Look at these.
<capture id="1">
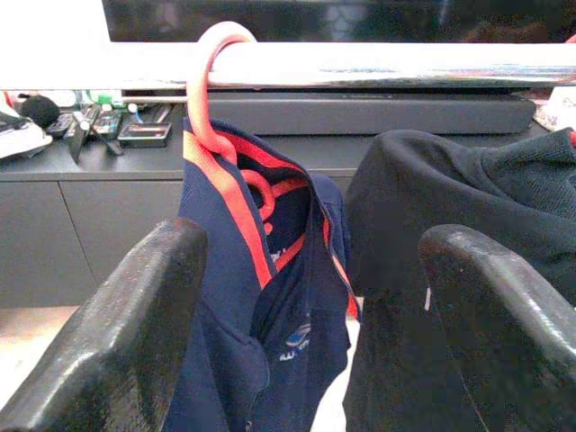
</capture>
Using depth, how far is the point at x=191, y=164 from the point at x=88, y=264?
28.3 inches or so.
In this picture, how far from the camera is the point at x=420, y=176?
The depth is 9.8 inches.
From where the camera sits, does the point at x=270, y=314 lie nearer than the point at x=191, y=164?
No.
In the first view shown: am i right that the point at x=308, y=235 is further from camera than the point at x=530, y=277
Yes.
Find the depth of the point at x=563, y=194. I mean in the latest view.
That's 7.8 inches.
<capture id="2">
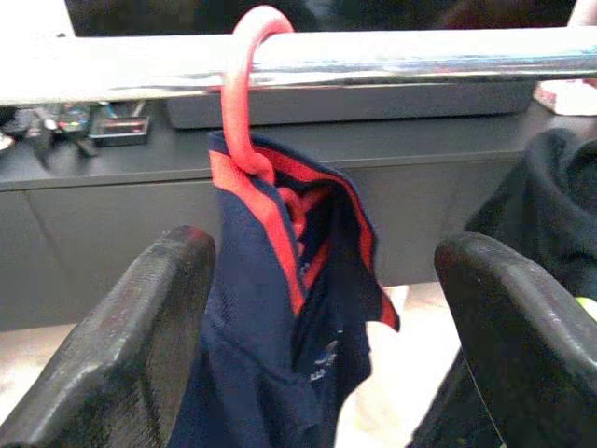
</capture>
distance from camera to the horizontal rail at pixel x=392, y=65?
Close to 5.4 inches.
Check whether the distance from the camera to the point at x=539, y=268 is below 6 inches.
Yes.
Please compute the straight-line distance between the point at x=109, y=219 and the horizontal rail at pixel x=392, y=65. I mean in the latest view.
Roughly 24.7 inches in a straight line.
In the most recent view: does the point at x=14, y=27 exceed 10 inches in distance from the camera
Yes.
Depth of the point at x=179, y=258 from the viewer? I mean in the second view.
Looks like 3.0 inches.
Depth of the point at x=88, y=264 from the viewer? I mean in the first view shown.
It's roughly 30.2 inches from the lens.
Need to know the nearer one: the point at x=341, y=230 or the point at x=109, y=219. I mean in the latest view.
The point at x=341, y=230, by the look of it.
